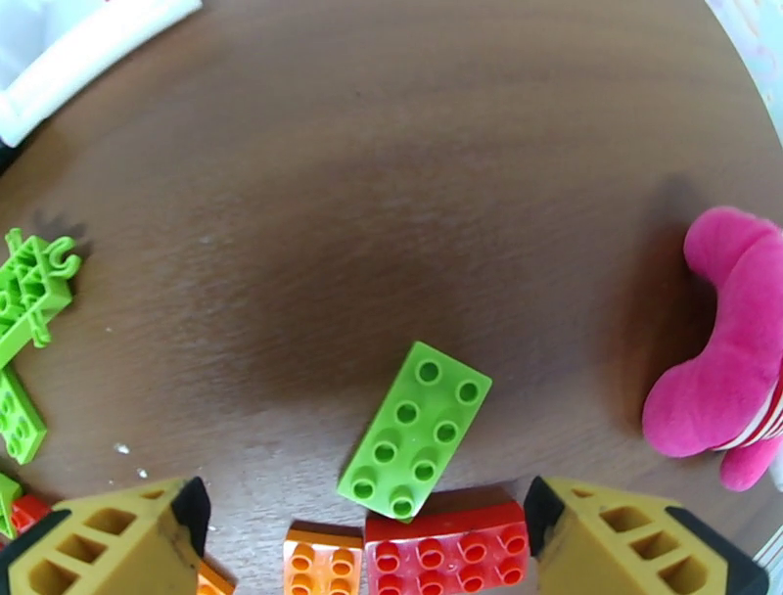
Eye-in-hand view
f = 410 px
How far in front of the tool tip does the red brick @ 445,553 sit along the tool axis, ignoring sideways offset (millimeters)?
14 millimeters.

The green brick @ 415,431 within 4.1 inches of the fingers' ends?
Yes.

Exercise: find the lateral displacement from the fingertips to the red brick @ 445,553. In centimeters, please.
Right by 2 centimeters.

